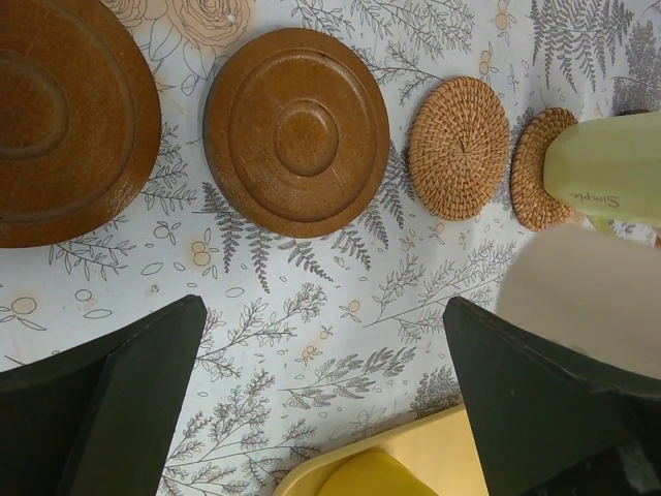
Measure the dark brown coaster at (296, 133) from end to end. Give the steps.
Physical span ~ 10.6 cm
Edges: (296, 29), (296, 237)
Span in the image = 237 - 29 = 208 px
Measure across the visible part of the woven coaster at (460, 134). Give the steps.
Physical span ~ 9.7 cm
Edges: (459, 78), (459, 219)
Span in the image = 219 - 78 = 141 px
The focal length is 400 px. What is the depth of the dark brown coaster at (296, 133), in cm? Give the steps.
Distance from the camera = focal length * physical span / span in the image = 400 * 10.6 / 208 = 20.4 cm
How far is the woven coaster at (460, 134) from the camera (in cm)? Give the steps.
Distance from the camera = focal length * physical span / span in the image = 400 * 9.7 / 141 = 27.5 cm
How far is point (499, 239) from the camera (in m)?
0.333
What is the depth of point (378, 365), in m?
0.289
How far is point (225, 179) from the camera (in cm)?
19.7
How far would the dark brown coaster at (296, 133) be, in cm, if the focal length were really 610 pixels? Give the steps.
Distance from the camera = focal length * physical span / span in the image = 610 * 10.6 / 208 = 31.1 cm
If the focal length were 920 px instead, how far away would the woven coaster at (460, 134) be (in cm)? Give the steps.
Distance from the camera = focal length * physical span / span in the image = 920 * 9.7 / 141 = 63.3 cm
